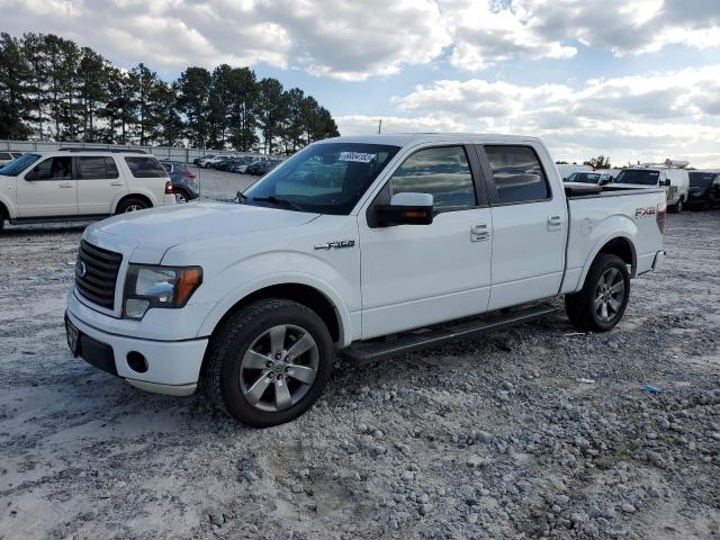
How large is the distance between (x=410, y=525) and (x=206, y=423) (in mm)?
1629

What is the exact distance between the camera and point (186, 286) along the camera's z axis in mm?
3449

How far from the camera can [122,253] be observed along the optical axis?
142 inches

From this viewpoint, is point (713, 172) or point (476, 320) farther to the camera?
point (713, 172)

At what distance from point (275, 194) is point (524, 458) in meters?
2.58

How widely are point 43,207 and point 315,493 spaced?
447 inches

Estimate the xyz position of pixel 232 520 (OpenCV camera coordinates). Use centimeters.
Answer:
(-62, 121, 299)

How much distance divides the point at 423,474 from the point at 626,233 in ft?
12.6

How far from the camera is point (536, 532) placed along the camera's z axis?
9.60 feet

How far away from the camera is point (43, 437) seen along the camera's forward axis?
3.74m

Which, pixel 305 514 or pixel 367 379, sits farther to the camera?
pixel 367 379

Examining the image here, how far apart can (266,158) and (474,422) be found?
214ft

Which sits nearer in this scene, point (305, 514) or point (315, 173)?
point (305, 514)

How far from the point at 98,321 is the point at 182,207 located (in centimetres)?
111

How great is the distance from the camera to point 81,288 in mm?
4016

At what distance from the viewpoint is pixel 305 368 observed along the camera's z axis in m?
3.92

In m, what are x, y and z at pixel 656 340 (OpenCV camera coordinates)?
(2.88, 0.68, 5.99)

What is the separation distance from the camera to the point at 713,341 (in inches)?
236

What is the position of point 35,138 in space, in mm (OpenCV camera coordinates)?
(-37742, -15241, 71625)

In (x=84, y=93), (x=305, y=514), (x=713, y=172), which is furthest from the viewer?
(x=84, y=93)

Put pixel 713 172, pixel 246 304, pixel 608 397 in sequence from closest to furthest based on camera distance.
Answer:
pixel 246 304 < pixel 608 397 < pixel 713 172

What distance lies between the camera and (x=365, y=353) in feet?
13.6

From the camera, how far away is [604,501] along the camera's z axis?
318 centimetres
